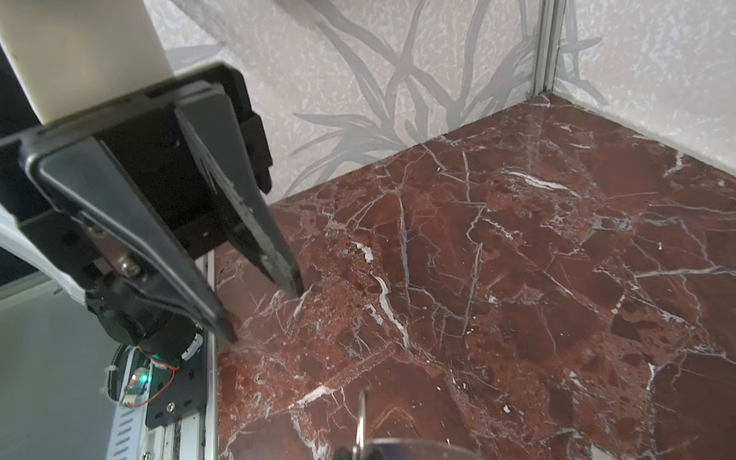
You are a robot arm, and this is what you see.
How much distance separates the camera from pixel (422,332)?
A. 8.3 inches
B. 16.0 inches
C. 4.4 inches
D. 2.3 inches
B.
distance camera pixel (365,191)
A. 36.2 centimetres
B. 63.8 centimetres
B.
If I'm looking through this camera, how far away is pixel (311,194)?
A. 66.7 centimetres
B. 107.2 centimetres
A.
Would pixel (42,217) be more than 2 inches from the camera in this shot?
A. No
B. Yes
B.
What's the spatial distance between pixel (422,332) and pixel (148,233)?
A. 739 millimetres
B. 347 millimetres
B.
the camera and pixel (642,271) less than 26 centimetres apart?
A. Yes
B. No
B.
